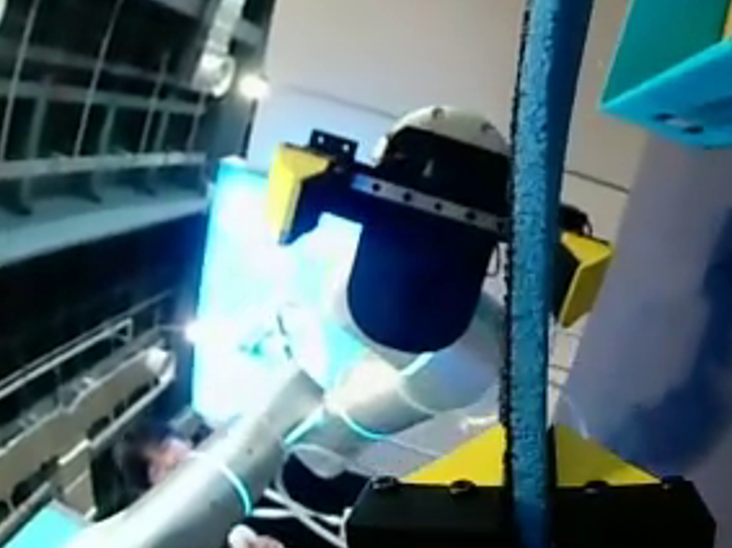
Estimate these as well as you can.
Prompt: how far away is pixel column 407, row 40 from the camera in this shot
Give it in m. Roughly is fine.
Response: 1.69

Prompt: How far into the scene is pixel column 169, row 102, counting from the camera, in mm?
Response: 6405

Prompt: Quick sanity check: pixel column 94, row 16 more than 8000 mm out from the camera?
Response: No.

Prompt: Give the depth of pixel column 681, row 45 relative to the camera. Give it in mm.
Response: 563

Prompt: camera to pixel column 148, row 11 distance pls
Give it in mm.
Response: 5392

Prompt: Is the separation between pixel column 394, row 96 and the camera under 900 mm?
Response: No.

